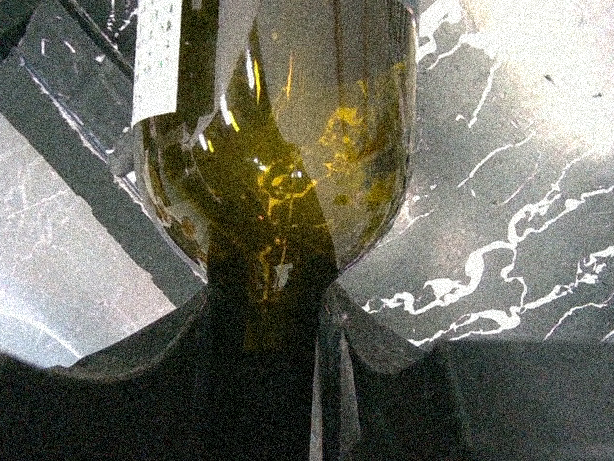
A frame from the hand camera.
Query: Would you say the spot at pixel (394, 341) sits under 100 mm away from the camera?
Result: yes
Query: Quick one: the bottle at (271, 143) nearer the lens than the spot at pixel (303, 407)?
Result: yes
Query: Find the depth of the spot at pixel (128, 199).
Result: ~352 mm
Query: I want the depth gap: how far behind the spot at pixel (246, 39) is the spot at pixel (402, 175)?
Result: ~21 mm
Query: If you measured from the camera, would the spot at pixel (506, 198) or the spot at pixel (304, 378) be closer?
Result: the spot at pixel (304, 378)
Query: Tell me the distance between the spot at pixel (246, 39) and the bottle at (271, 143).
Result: ~22 mm
